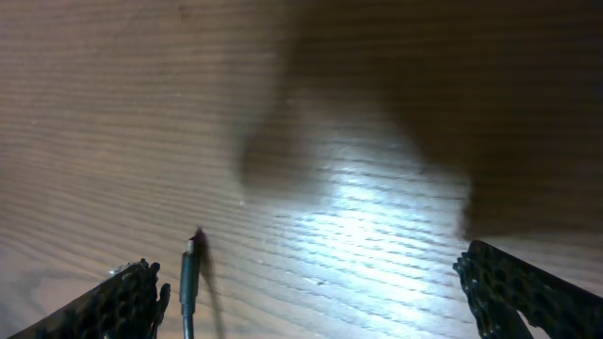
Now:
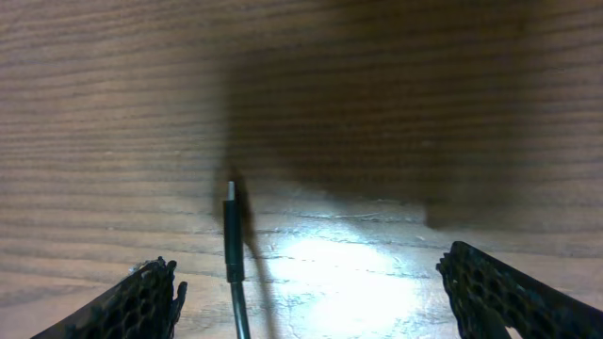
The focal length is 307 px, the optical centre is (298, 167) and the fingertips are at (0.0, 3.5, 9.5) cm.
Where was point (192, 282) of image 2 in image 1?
[176, 284]
